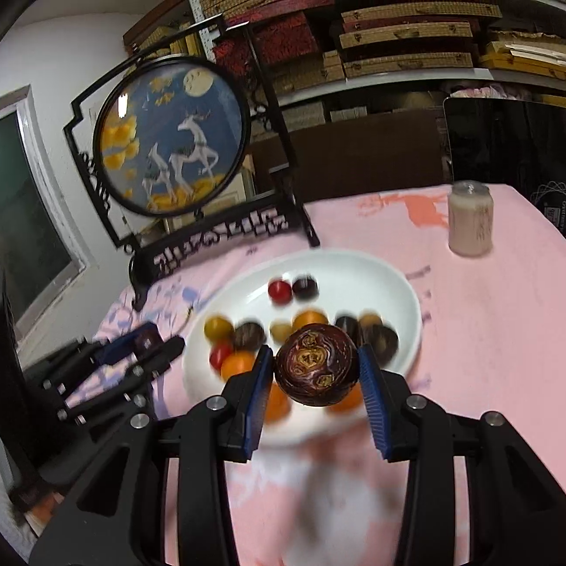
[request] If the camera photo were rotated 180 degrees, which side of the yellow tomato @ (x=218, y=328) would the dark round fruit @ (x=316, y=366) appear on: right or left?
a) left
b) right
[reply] a) left
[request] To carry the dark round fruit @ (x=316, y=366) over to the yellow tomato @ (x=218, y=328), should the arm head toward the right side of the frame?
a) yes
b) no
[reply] b) no
